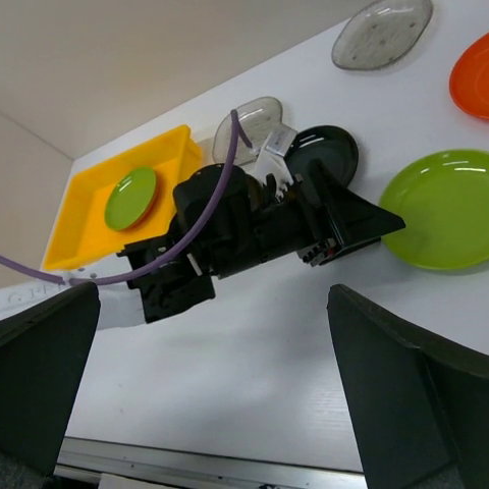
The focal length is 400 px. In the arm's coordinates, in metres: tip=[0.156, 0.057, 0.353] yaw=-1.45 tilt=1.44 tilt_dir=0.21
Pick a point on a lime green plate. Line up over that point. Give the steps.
Lime green plate: pixel (460, 201)
Spot straight below the gripper: (435, 407)
Gap right in the picture ≈ 0.081 m
Gap up in the picture ≈ 0.210 m
Picture right, in the arm's axes = (cos(yaw), sin(yaw)) = (cos(-1.45), sin(-1.45)) = (0.121, -0.993)
Picture up, in the arm's axes = (-sin(yaw), cos(yaw)) = (0.993, 0.121)
Move = gap right * picture right + gap up * picture up = 0.081 * (0.121, -0.993) + 0.210 * (0.993, 0.121) = (0.218, -0.055) m
Target = tip + move = (0.156, 0.057) + (0.218, -0.055) = (0.374, 0.002) m
Distance to move = sqrt(0.218^2 + (-0.055)^2) = 0.225 m
Lined up before moving (within 0.02 m)? 0.225 >= 0.02, so no
